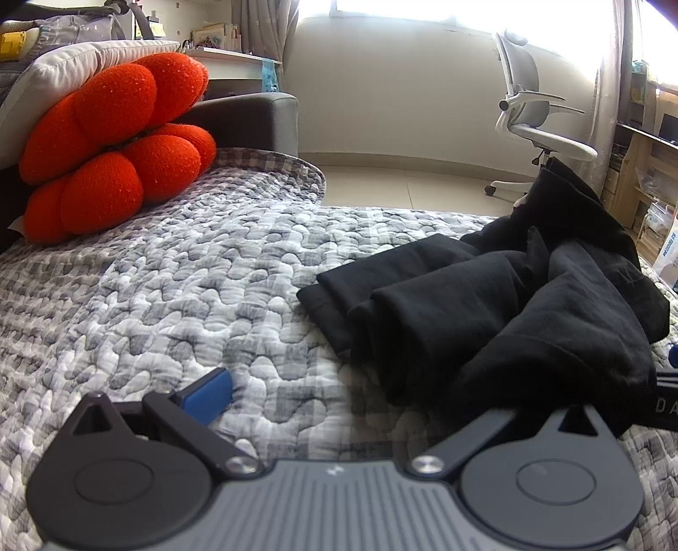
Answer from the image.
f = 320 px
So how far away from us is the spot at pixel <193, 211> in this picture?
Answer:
Looks like 35.4 cm.
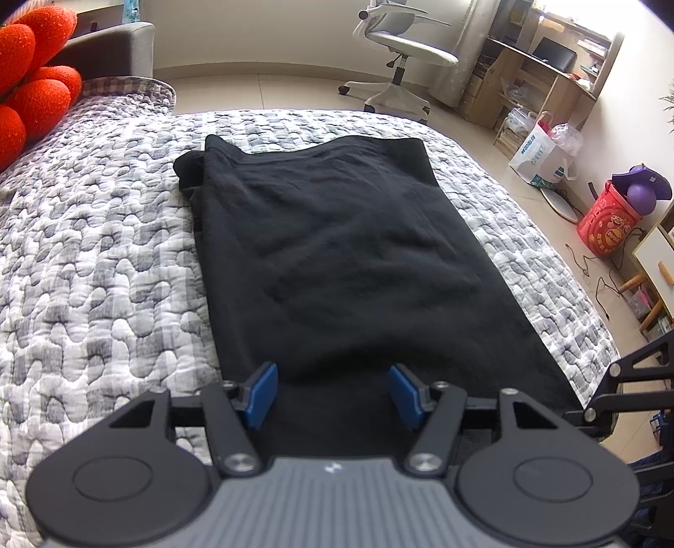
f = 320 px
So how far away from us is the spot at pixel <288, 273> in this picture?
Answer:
Looks like 19.8 cm.
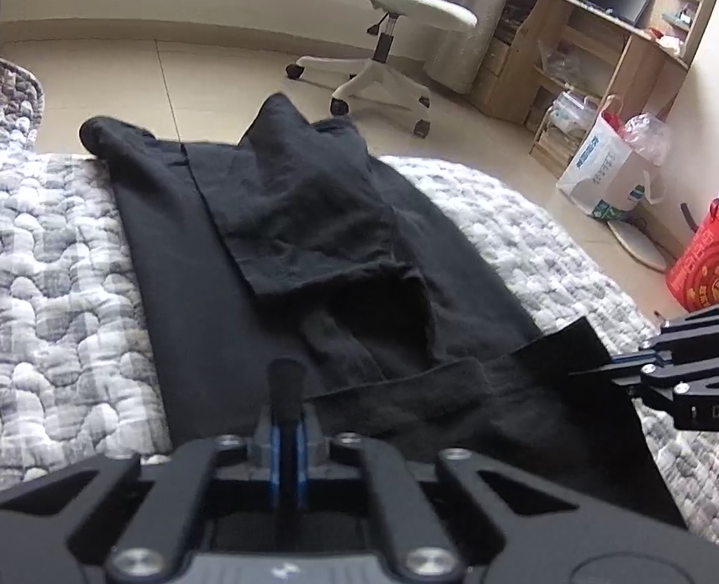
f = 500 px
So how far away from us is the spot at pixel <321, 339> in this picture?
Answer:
Looks like 23.1 cm.
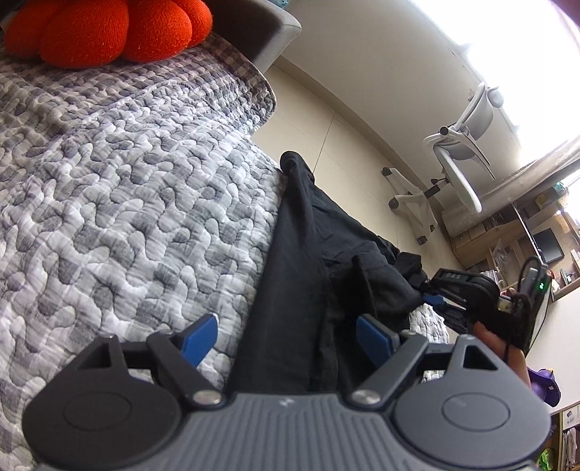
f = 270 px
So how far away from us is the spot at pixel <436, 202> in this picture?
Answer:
Looks like 214.1 cm.
